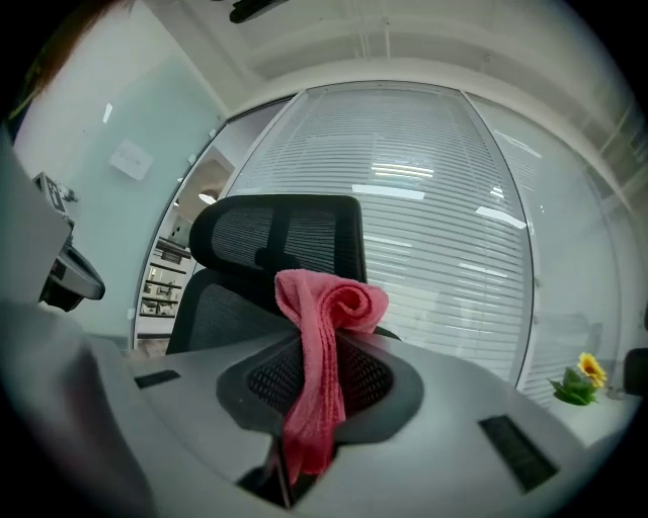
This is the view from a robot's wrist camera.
1. what depth is the cloth at <324, 345> at
Options: 2.7 cm | 16.8 cm | 4.9 cm | 9.1 cm
9.1 cm
2. Where along the depth axis is the backrest at <218, 309>, counting from the camera?
Options: 30.6 cm | 52.5 cm
30.6 cm
3. Which of the spot at pixel <318, 379> or the spot at pixel <411, 125> is the shorter distance from the camera?
Options: the spot at pixel <411, 125> | the spot at pixel <318, 379>
the spot at pixel <318, 379>
4. Estimate the camera's range to the spot at pixel <455, 226>.
Options: 21.3 cm | 47.7 cm | 31.9 cm
31.9 cm
5. Judge whether the spot at pixel <300, 304> lies more than 4.5 cm away from the camera.
Options: No | Yes
Yes
6. How far does the camera sit from the spot at pixel <190, 318>?
Options: 30.3 cm | 15.3 cm | 7.7 cm
30.3 cm
7. From the viewpoint of this shot, is the spot at pixel <346, 380> under 6 cm away?
Options: No | Yes
No
8. Camera-to-spot at pixel <188, 268> range?
Options: 87.0 cm | 28.6 cm | 16.4 cm | 49.9 cm
49.9 cm
